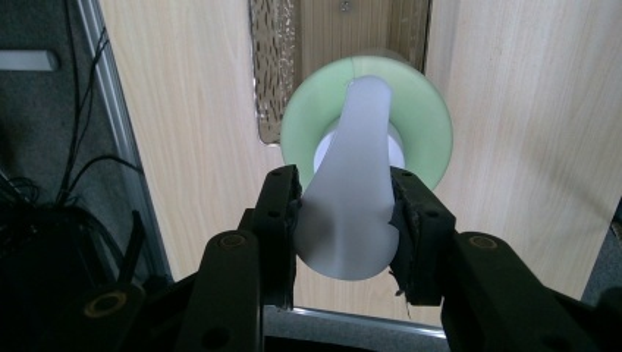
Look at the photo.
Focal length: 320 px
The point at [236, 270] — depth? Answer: 65 mm
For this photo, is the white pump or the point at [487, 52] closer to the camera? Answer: The white pump
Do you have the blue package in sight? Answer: No
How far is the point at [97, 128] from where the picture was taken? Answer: 1228 mm
